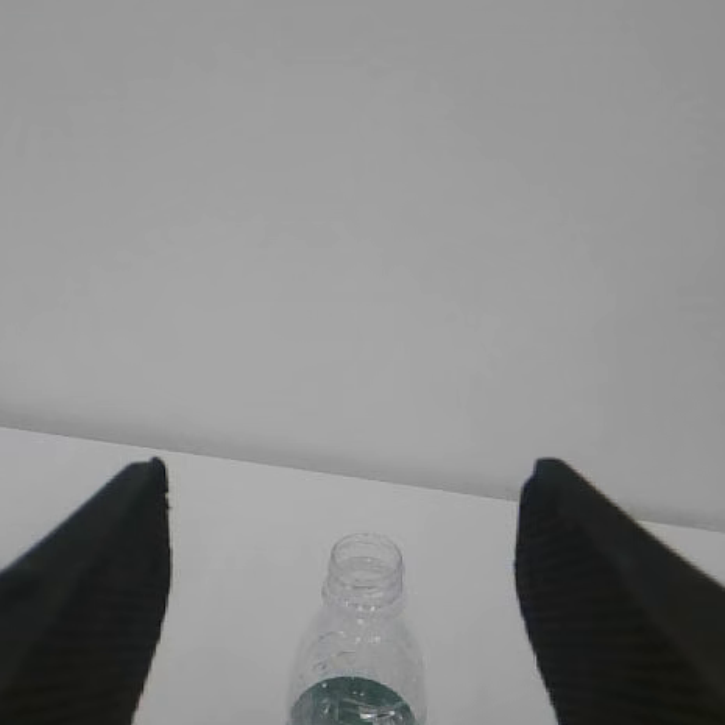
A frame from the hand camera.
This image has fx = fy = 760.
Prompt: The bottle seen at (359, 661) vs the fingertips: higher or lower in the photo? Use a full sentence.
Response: The bottle seen at (359, 661) is lower in the photo.

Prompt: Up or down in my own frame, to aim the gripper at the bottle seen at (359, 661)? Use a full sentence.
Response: In the gripper frame, the vertical direction toward the bottle seen at (359, 661) is down.

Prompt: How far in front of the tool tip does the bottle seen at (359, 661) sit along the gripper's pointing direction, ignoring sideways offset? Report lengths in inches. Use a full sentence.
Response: In the gripper's forward direction, the gap from the tips to the bottle seen at (359, 661) measures 4.8 inches.

